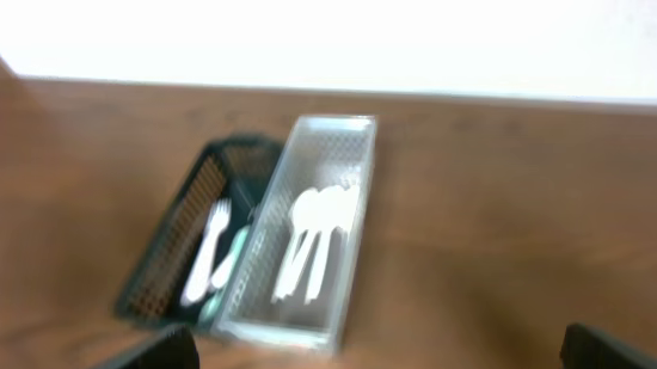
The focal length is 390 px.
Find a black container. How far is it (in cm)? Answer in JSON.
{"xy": [229, 173], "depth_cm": 61.1}
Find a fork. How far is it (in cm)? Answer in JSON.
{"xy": [196, 287], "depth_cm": 51.3}
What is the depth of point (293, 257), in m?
0.545
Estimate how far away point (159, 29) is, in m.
0.750
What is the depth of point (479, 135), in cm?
67.0
